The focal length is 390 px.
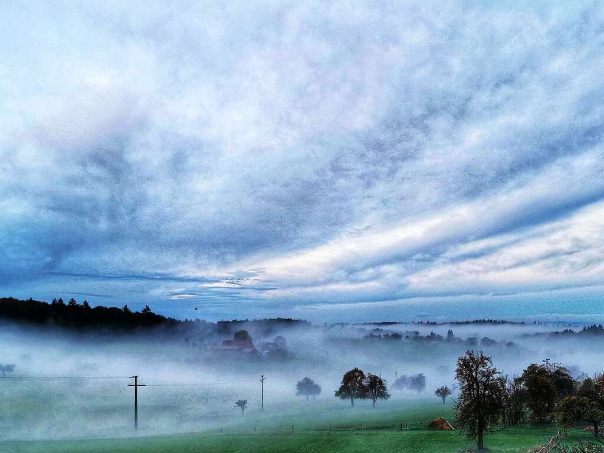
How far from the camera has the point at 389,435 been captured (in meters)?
75.4

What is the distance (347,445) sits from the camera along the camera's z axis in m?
70.5

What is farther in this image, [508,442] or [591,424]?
[591,424]

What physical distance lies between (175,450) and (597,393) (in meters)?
78.8

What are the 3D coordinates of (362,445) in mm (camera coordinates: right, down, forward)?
(10620, 38492, 69250)

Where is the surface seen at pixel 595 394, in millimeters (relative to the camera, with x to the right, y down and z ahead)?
(54153, 30968, 72750)

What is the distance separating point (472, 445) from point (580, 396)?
2471cm

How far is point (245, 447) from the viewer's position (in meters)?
73.1

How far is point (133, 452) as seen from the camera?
73500mm

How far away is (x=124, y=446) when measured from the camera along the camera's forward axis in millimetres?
79375

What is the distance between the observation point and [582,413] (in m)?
58.0

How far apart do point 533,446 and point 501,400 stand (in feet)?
22.1

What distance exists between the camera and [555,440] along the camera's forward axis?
189 feet

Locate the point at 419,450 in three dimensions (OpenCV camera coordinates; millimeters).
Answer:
(18479, 35329, 62219)

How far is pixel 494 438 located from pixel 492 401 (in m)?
12.6

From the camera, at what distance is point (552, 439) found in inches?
2265

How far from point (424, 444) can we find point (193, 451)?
41.0 meters

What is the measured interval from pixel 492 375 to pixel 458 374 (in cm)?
514

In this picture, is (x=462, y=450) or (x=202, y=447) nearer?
(x=462, y=450)

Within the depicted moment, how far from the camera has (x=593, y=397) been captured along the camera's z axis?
233ft

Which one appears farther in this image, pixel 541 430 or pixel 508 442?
pixel 541 430
